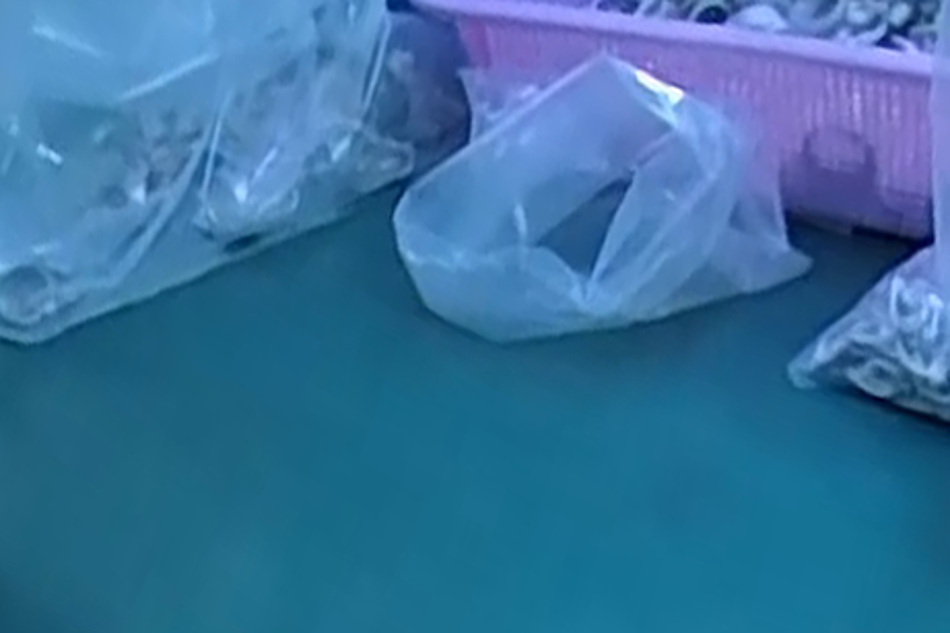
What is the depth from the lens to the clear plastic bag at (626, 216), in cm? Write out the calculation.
Edges: (399, 256), (808, 256)
Actual span across the line of sight ≈ 13.6 cm
Apparent span = 808 - 399 = 409 px
Focal length ≈ 1570 px
Depth = focal length · actual span / apparent span = 1570 · 13.6 / 409 = 52.2 cm
